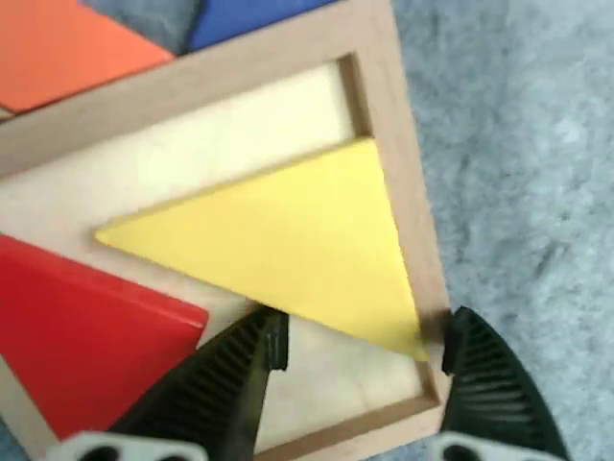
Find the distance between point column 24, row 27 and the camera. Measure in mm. 89 millimetres.
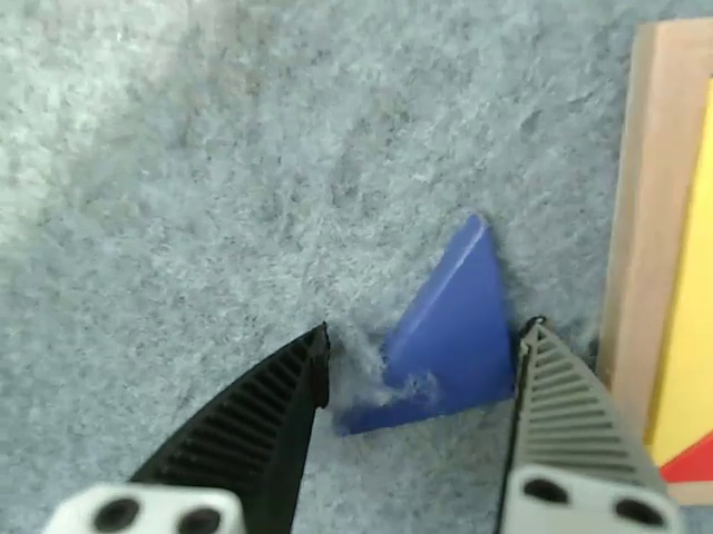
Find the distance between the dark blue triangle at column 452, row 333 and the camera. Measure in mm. 119 millimetres.
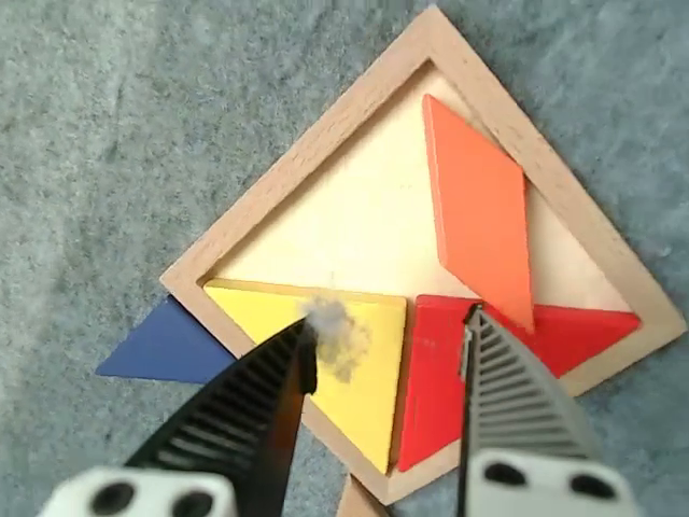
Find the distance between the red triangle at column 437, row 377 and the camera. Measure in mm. 162 millimetres.
